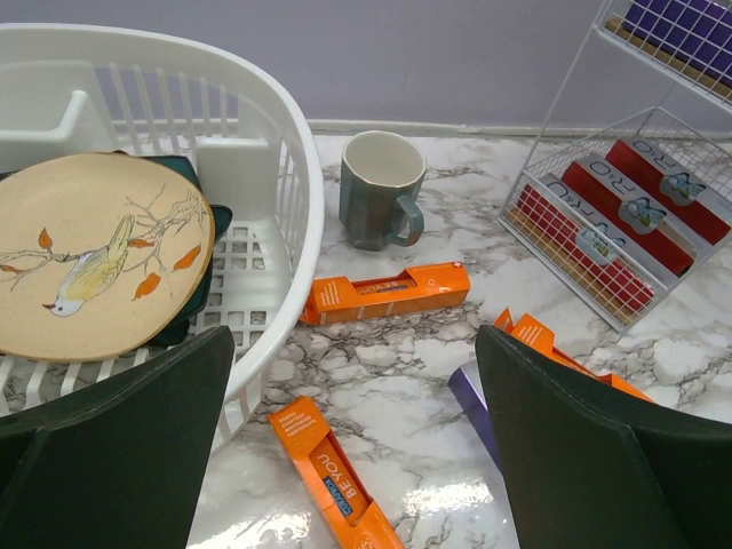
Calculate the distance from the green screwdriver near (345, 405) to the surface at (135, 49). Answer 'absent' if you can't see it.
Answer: absent
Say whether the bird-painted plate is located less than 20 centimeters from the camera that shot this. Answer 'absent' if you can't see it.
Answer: No.
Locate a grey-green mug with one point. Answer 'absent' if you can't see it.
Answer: (384, 190)
